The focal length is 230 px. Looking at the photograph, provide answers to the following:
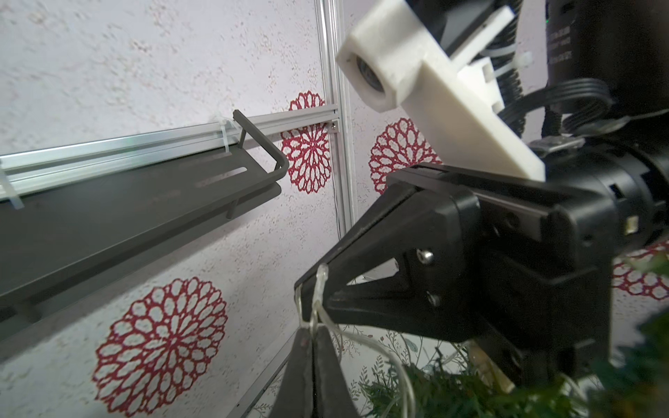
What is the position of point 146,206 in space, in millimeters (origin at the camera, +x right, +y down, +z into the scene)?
(-150, -1, 205)

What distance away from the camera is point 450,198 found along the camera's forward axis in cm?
8.6

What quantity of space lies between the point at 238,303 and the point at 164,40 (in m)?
0.346

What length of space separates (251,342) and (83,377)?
21.9 centimetres

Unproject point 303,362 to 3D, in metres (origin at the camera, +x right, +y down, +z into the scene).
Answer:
(-0.004, 0.044, 0.070)

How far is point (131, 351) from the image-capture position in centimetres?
27.7

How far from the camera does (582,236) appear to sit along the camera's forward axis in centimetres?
6.7

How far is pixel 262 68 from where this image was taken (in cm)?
35.5

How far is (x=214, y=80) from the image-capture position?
0.989 feet

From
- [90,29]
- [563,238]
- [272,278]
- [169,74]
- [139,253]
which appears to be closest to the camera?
[563,238]

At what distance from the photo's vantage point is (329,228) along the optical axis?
1.811 feet

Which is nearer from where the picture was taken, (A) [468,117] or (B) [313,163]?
(A) [468,117]

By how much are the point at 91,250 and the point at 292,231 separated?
0.313 m

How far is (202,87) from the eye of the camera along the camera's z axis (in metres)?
0.293

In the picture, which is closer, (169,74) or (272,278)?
(169,74)

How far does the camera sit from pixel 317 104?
18.76 inches

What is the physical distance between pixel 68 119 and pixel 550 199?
335 millimetres

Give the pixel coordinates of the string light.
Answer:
[321,289]
